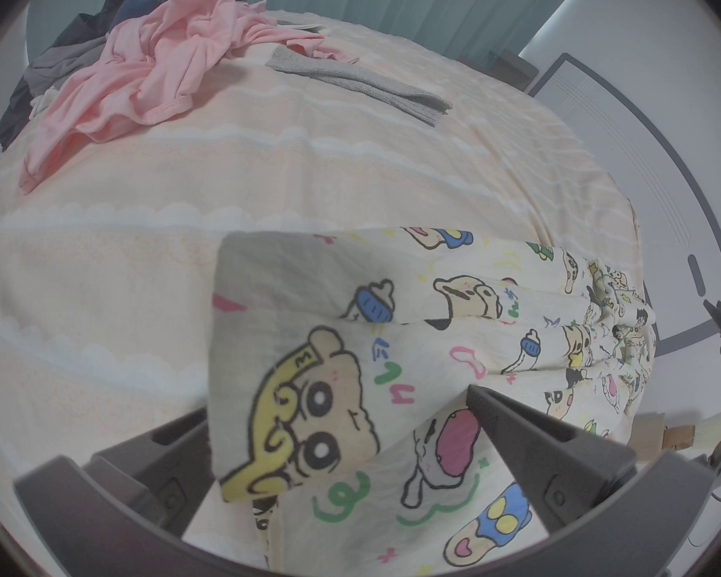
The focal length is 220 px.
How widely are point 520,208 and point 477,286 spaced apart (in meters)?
0.165

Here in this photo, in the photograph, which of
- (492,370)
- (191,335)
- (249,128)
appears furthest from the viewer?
(249,128)

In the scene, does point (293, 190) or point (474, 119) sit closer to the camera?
point (293, 190)

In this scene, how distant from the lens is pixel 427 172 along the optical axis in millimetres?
161

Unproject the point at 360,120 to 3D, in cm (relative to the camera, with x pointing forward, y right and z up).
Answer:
(16.4, 0.0, 14.9)

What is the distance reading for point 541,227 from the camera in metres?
0.195

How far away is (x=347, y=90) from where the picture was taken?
18.6 centimetres

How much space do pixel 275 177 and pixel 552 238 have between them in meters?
0.281

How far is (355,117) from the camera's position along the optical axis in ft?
0.538

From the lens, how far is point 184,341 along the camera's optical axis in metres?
0.074

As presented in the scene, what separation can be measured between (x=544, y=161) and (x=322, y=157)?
0.535m

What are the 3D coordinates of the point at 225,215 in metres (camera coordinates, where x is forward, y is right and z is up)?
(0.098, -0.069, 0.037)

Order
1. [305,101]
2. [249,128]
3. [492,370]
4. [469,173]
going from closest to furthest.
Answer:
[492,370] < [249,128] < [305,101] < [469,173]

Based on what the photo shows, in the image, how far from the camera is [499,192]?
0.192 m

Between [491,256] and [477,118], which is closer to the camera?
[491,256]

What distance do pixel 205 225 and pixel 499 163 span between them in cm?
30.8

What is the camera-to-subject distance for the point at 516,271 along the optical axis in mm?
138

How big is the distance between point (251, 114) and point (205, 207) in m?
0.100

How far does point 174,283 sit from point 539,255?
247mm

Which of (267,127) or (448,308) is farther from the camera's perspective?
(267,127)

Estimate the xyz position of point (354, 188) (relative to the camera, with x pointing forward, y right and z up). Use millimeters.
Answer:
(128, -4, 62)

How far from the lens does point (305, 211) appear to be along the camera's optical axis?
112mm

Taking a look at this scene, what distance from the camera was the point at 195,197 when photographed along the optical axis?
0.315 ft
